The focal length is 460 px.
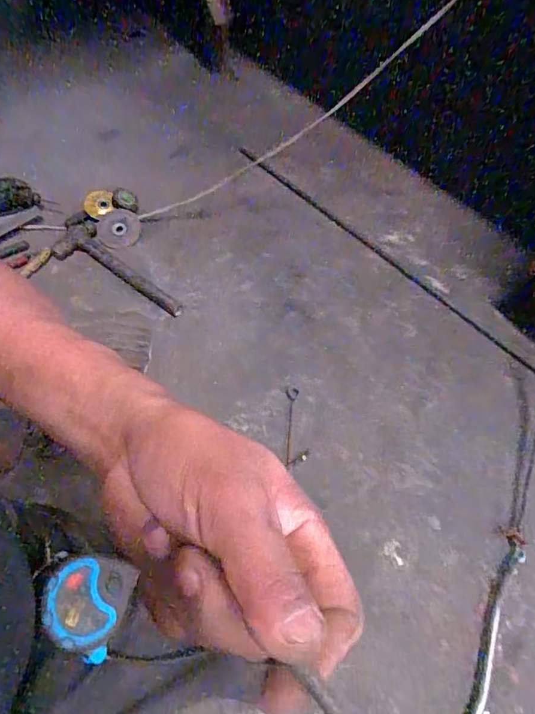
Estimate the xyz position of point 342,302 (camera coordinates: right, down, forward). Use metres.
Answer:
(0.147, -0.109, 0.932)

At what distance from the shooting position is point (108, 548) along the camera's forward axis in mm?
406

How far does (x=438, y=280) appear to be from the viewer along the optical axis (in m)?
0.963

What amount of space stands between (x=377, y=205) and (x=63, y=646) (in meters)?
0.958

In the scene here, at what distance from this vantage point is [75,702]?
1.159 ft

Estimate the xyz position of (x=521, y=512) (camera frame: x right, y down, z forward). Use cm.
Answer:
(37.9, 23.3, 72.5)

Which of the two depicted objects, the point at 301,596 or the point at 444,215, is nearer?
the point at 301,596

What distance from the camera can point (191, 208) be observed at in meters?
0.996

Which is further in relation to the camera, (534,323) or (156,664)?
(534,323)

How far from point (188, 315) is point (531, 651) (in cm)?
74.8

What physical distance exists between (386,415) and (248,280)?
383 mm

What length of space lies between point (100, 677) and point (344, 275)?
2.597 ft

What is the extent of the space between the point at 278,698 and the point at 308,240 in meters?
0.811

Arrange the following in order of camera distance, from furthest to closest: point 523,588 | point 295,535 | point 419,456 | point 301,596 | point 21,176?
point 21,176
point 419,456
point 523,588
point 295,535
point 301,596

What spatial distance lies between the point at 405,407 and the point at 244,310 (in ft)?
1.170

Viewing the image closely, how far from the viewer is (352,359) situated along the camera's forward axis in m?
0.875

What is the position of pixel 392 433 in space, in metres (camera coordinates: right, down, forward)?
(0.211, 0.129, 0.803)

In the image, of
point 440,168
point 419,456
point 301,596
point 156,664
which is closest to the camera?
point 301,596

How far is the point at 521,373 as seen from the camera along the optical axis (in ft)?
2.828

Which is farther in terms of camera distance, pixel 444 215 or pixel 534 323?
pixel 444 215

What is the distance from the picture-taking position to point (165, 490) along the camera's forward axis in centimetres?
18.8

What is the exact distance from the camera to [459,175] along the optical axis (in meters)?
0.883

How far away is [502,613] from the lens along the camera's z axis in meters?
0.650
